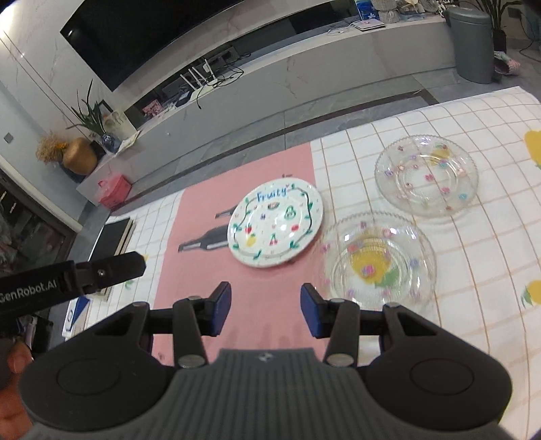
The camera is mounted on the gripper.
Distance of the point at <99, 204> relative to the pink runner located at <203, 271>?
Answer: About 2.312m.
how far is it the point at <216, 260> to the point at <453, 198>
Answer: About 0.343m.
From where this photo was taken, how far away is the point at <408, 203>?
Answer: About 0.279m.
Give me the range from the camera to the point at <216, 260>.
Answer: About 0.379m.
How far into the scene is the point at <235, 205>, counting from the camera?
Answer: About 0.430m.
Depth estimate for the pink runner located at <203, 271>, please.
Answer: About 0.378m.
